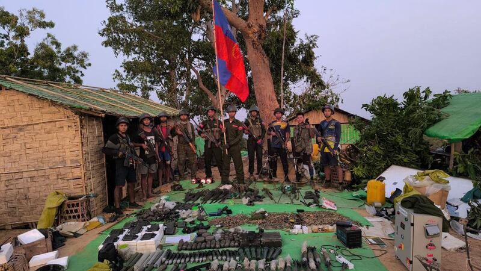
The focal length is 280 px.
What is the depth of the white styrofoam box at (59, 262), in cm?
432.8
